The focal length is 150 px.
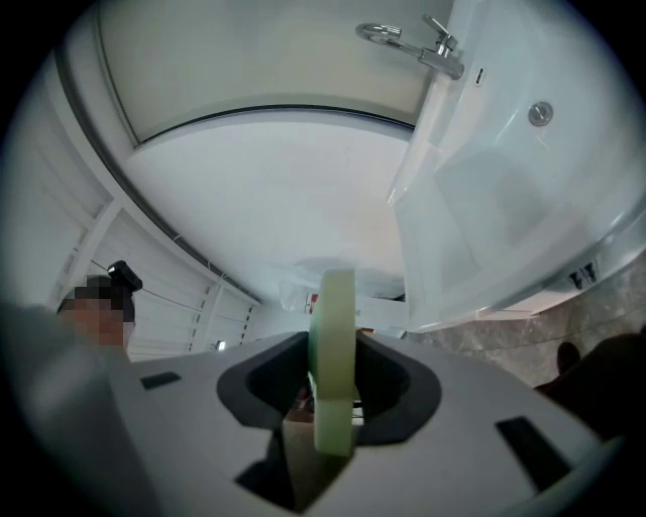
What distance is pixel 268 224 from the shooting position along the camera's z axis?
92.7 cm

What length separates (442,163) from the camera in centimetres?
32.0

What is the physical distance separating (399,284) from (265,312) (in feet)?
11.809

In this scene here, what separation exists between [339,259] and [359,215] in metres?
0.501

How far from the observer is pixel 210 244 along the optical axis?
1.382 m

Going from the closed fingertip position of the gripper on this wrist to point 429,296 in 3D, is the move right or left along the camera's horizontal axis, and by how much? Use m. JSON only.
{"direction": "right", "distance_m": 0.227}

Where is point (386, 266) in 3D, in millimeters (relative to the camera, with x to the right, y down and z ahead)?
(454, 73, 1157)

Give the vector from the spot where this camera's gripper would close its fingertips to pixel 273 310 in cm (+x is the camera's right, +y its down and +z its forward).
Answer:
(-147.8, 139.0, 374.1)

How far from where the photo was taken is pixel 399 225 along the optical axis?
51.5 cm

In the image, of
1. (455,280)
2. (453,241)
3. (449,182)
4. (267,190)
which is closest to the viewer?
(455,280)

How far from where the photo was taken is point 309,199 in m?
0.699

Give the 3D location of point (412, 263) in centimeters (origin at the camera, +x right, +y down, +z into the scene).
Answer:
(23.6, 1.7, 39.8)

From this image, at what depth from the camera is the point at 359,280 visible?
150.6 centimetres

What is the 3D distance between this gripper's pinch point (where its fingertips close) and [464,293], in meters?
0.250

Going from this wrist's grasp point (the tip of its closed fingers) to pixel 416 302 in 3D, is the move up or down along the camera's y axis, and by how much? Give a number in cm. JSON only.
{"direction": "down", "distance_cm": 5.7}

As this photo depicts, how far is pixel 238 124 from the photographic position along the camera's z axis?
1.325 ft

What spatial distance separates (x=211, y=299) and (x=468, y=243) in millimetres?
2906

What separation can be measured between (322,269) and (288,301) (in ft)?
1.424

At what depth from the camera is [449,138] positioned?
270 millimetres

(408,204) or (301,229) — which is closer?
(408,204)

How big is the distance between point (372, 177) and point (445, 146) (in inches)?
11.25

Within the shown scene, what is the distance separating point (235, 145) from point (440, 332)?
1.793m

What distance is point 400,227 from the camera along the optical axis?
50.8 cm

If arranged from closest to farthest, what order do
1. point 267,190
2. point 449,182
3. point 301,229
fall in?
point 449,182 → point 267,190 → point 301,229

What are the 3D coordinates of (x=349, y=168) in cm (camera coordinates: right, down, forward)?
(8.1, -33.6, 52.8)

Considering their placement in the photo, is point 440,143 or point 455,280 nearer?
point 455,280

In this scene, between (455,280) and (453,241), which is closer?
(455,280)
